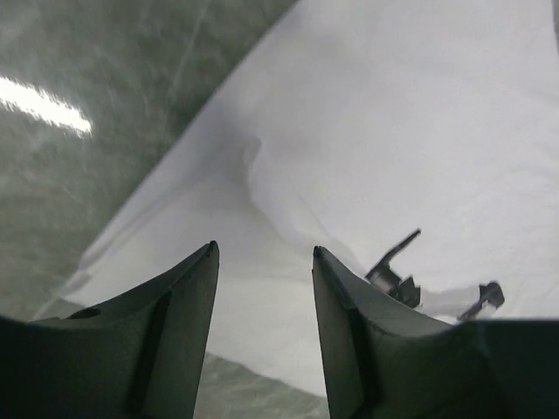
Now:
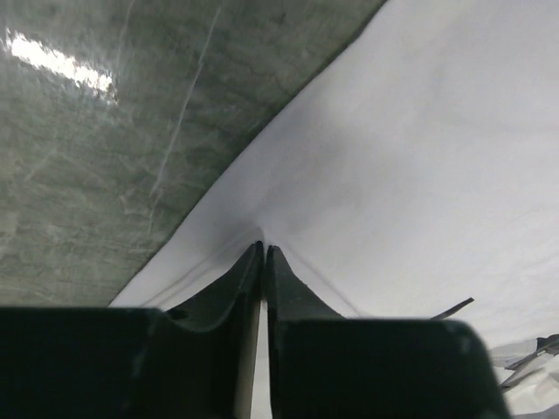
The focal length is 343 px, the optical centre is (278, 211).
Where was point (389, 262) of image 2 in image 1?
[350, 185]
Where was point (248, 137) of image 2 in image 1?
[241, 55]
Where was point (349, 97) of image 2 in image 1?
[312, 30]
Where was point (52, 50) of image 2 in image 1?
out of view
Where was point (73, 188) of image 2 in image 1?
[109, 85]
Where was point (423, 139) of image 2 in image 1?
[366, 70]
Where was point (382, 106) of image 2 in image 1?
[335, 39]
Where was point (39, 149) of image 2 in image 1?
[89, 49]
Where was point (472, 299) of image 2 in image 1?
[419, 231]
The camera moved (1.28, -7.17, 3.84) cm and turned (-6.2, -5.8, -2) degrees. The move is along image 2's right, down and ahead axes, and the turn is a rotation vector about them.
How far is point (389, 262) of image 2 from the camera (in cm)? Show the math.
In image 1: (350, 185)
Lens distortion: small
With the camera's turn undone = (350, 185) rotated by (6.2, 5.8, 2) degrees = (390, 149)
Shift in y = 149 − 262 = -113 px
Pixels from centre = 149 − 211 = -62 px
Depth = (focal length × move down − pixels from centre × move ahead) ÷ shift = (343 × (-7.17) − (-62) × 3.84) ÷ (-113) = (-2459.31 − (-238.08)) ÷ (-113) = -2221.23 ÷ (-113) = 19.7 cm
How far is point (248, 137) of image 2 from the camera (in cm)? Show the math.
In image 1: (241, 55)
Lens distortion: small
With the camera's turn undone = (241, 55) rotated by (6.2, 5.8, 2) degrees = (281, 8)
Shift in y = 8 − 137 = -129 px
Pixels from centre = 8 − 211 = -203 px
Depth = (focal length × move down − pixels from centre × move ahead) ÷ shift = (343 × (-7.17) − (-203) × 3.84) ÷ (-129) = (-2459.31 − (-779.52)) ÷ (-129) = -1679.79 ÷ (-129) = 13.0 cm
